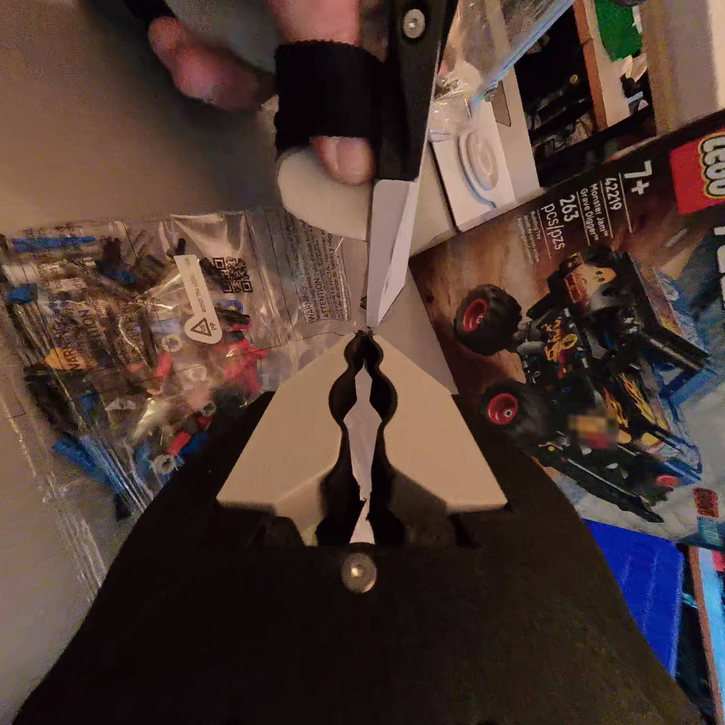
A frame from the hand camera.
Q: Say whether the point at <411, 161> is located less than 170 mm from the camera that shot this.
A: yes
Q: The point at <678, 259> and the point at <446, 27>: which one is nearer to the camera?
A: Between the point at <678, 259> and the point at <446, 27>, the one more in the foreground is the point at <446, 27>.
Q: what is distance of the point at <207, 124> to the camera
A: As far as I can tell, the point at <207, 124> is 159 mm from the camera.
